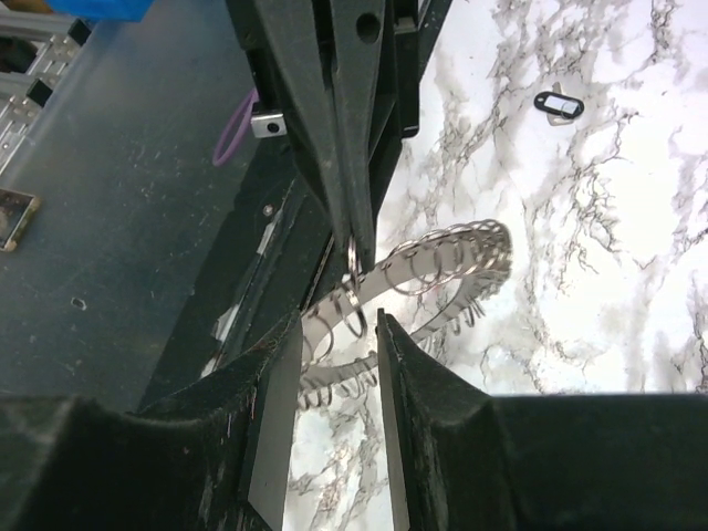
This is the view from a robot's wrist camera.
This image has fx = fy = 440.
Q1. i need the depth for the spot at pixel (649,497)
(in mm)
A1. 30 millimeters.

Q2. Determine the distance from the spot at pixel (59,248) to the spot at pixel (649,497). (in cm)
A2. 63.2 centimeters.

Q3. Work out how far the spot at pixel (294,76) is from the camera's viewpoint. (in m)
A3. 0.146 meters.

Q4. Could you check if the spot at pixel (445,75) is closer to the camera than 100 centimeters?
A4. Yes.

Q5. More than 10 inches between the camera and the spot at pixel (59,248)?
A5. Yes.

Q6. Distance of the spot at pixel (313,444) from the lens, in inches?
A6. 14.9 inches.

